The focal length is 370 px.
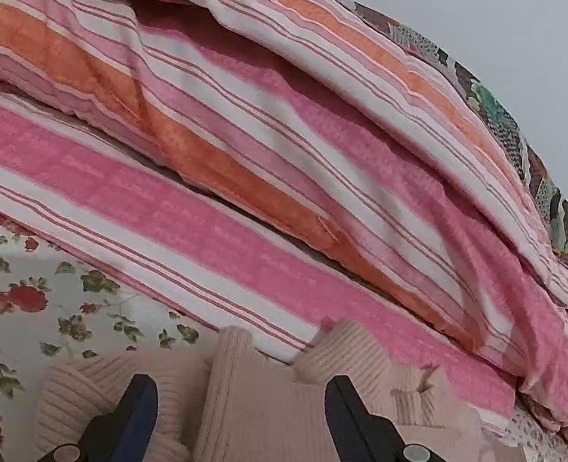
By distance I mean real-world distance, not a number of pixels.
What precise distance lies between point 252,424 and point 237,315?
83 mm

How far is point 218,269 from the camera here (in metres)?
0.225

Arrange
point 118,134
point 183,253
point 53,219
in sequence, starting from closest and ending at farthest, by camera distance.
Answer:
1. point 53,219
2. point 183,253
3. point 118,134

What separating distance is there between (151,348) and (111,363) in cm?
3.3

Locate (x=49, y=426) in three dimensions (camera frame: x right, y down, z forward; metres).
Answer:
(-0.077, 0.063, 0.090)

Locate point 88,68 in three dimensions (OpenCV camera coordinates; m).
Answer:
(-0.131, -0.121, 0.215)

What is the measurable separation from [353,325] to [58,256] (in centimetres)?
17.8

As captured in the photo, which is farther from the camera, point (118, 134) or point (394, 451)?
point (118, 134)

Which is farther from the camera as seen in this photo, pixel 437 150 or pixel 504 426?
pixel 504 426

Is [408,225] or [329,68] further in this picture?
[408,225]

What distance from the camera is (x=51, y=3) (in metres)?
0.197

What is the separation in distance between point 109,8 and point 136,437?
27.1 centimetres

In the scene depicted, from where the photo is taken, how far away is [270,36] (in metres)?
0.222

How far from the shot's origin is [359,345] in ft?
0.698

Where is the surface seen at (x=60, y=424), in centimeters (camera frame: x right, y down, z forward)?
(-7.3, 6.2, 9.2)

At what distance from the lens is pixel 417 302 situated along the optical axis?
0.305m

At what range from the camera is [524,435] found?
13.02 inches

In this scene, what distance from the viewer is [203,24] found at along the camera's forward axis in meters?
0.230

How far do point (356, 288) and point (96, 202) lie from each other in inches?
8.17

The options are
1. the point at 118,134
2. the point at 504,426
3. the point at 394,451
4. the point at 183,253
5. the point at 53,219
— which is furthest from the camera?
the point at 504,426

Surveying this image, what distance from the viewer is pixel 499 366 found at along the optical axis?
337 mm

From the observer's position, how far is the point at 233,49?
0.770 ft

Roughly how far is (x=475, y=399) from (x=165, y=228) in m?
0.313
